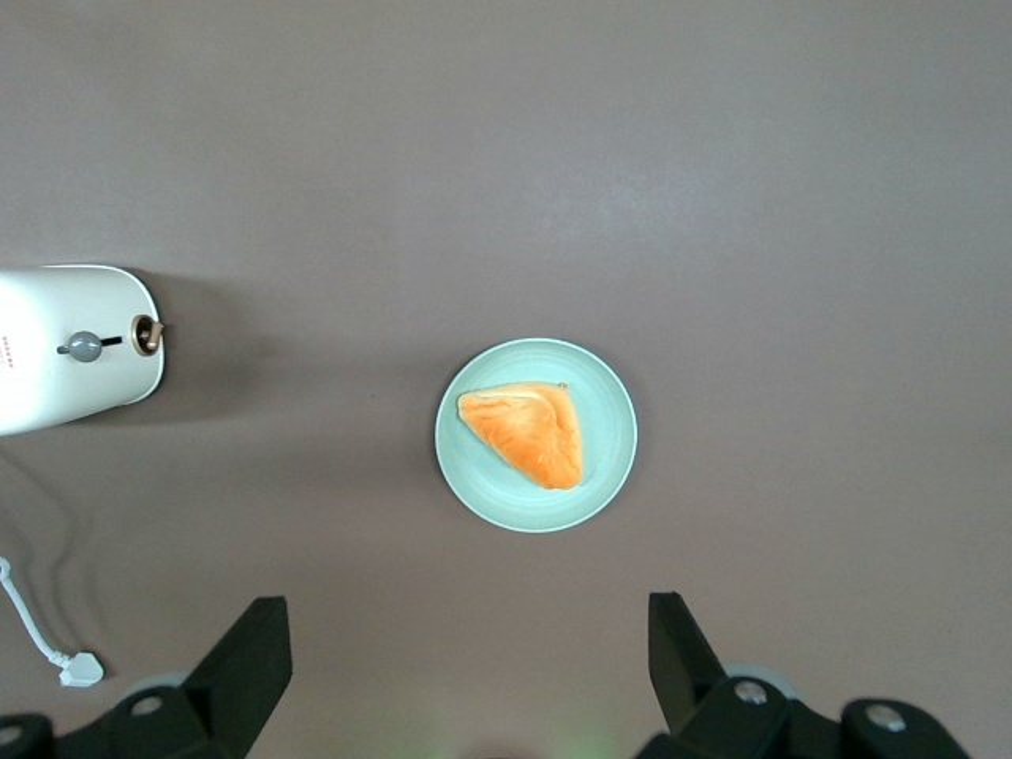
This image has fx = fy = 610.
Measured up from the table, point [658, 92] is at 0.00m.
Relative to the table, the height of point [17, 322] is 0.16m.
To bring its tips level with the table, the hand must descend 0.46m.
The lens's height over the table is 0.61m.
